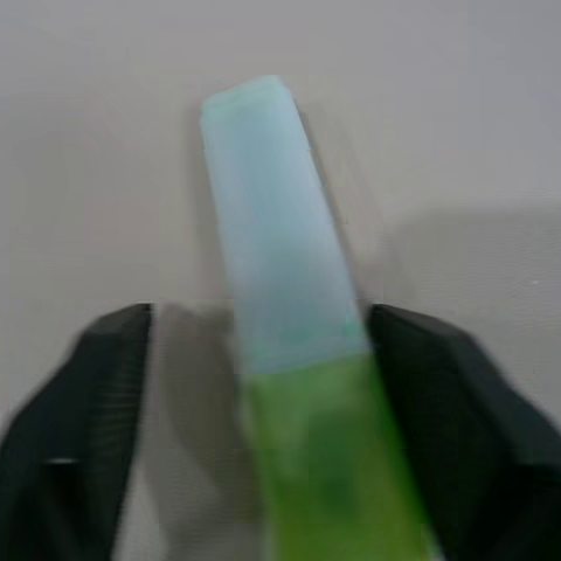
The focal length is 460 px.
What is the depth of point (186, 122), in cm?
12.5
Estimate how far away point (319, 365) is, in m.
0.088
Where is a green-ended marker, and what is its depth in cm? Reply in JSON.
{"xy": [341, 499], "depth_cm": 7.7}
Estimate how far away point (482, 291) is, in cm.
9.8
